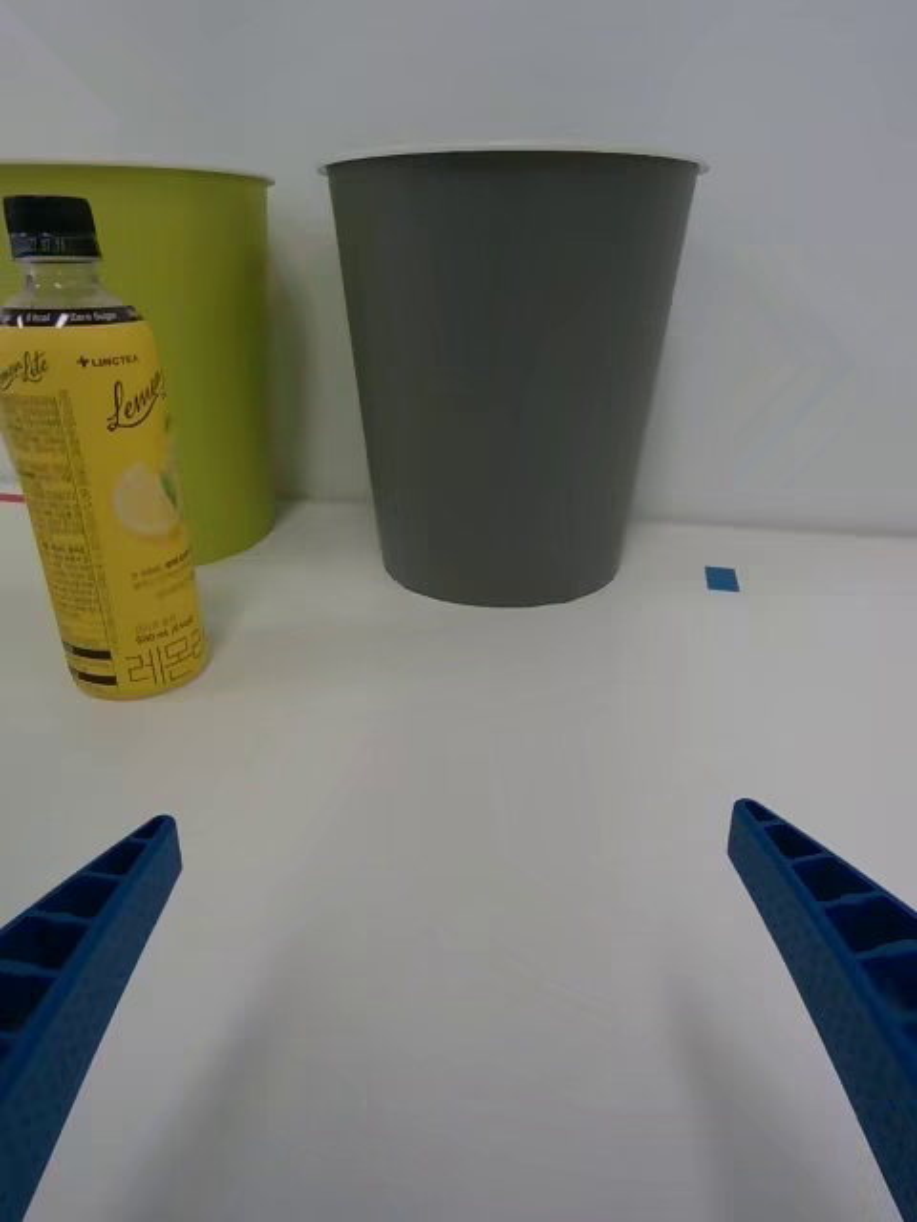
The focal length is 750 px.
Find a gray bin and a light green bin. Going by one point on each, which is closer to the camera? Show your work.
Gray bin: at (503, 363), depth ≈ 37.6 cm
Light green bin: at (197, 344), depth ≈ 43.8 cm
Depths: 37.6 < 43.8
Closer to the camera: gray bin
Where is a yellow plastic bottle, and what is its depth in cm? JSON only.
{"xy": [104, 470], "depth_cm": 29.8}
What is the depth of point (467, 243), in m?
0.35
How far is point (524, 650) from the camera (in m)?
0.40
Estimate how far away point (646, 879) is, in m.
0.26
